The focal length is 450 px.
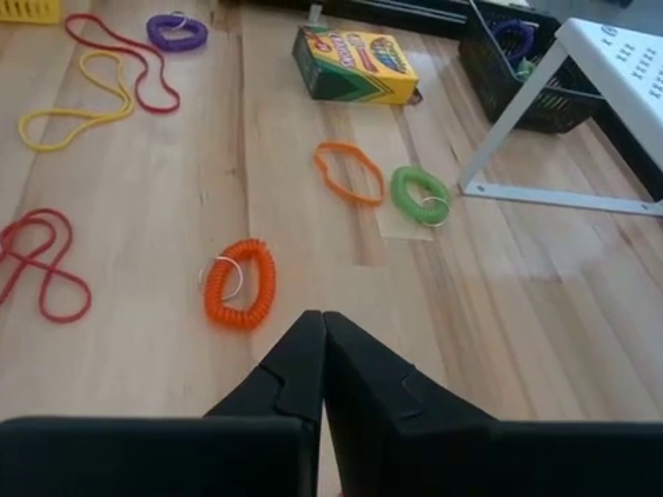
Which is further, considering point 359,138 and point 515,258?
point 359,138

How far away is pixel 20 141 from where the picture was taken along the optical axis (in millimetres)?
273

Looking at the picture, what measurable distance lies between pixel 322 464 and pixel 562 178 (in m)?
0.344

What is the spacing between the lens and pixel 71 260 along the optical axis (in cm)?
23.6

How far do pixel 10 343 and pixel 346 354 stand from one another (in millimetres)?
200

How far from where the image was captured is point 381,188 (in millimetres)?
347

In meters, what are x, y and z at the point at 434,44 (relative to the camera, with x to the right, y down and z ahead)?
(0.115, -0.230, 0.520)

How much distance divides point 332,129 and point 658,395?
0.292 meters

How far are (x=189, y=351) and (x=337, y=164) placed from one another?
0.187 m

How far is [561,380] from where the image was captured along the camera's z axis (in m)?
0.291

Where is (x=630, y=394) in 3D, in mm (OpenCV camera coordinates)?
(188, 92, 301)

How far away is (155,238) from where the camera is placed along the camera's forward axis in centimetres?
26.1

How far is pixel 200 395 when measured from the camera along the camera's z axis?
0.216 m

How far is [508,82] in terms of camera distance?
409mm

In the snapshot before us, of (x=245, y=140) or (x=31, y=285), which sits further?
(x=245, y=140)

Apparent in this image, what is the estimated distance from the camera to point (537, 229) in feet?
1.225

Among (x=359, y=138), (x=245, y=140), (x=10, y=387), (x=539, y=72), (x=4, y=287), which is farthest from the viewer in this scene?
(x=359, y=138)
